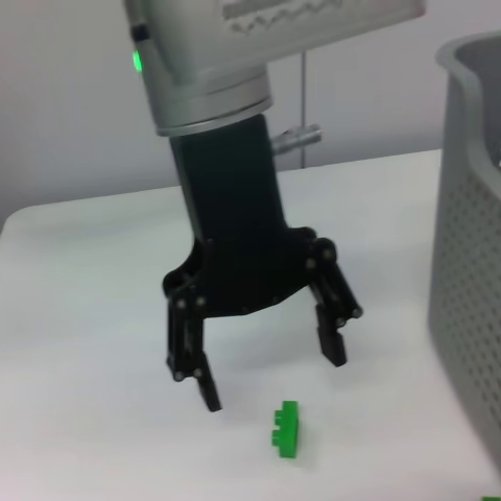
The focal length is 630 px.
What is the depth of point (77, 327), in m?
0.497
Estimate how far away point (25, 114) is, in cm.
65.6
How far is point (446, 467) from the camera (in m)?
0.354
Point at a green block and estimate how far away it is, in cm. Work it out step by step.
Position in the image: (287, 428)
Opposite edges: (283, 457), (287, 401)
Size in pixels = sqrt((287 - 283)^2 + (457 - 401)^2) = 56 px
Physical size ≈ 3.3 cm
Distance from the camera = focal length * physical size / size in pixels = 630 * 3.3 / 56 = 37.1 cm
